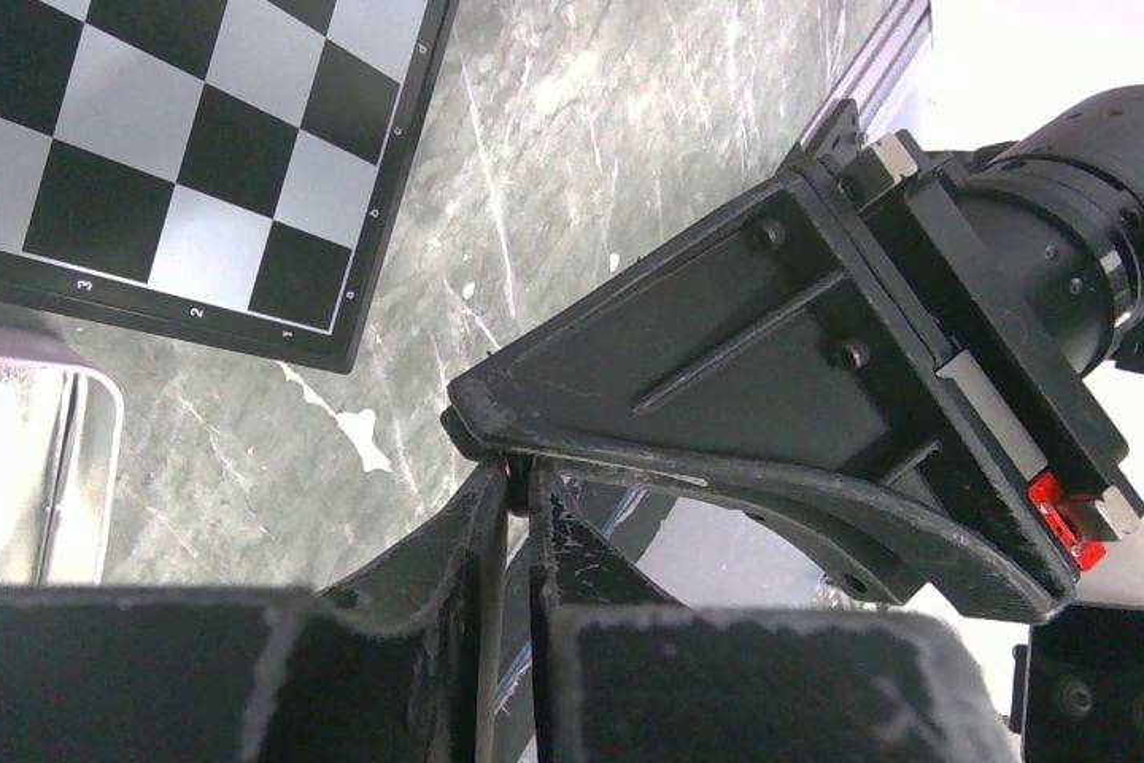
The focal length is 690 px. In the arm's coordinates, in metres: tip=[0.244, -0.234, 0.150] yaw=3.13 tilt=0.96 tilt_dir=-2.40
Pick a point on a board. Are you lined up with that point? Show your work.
Board: at (145, 151)
Going straight down, the gripper lands at: (256, 358)
Error right in the image ≈ -0.027 m
Error up in the image ≈ 0.067 m
Image right, in the arm's axes = (cos(yaw), sin(yaw)) = (cos(3.13), sin(3.13)) = (-1.000, 0.012)
Image up, in the arm's axes = (-sin(yaw), cos(yaw)) = (-0.012, -1.000)
Move = error right × image right + error up × image up = -0.027 × (-1.000, 0.012) + 0.067 × (-0.012, -1.000) = (0.026, -0.067) m
Target = tip + move = (0.244, -0.234) + (0.026, -0.067) = (0.270, -0.301) m
Distance to move = √(0.026² + (-0.067)²) = 0.072 m
Lined up (within 0.02 m)? 0.072 ≥ 0.02, so no
